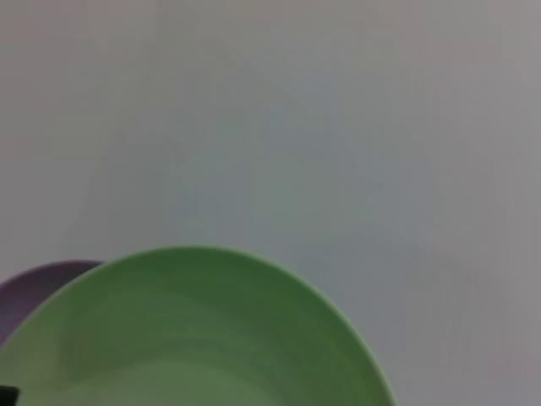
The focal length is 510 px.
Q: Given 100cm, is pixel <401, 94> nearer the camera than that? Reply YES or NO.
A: YES
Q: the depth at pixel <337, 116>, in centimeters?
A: 60.4
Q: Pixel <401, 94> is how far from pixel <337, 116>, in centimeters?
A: 7.7
